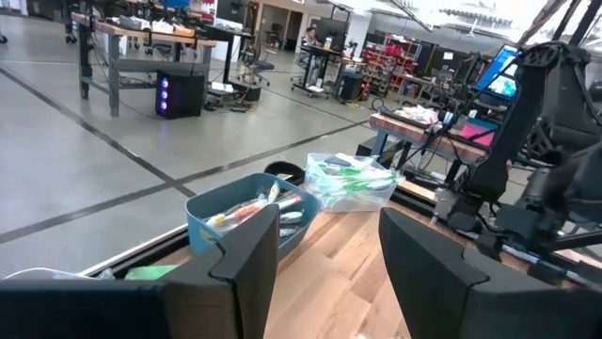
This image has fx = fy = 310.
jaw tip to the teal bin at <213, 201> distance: 41 cm.
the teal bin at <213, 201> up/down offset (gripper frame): Down by 16 cm.
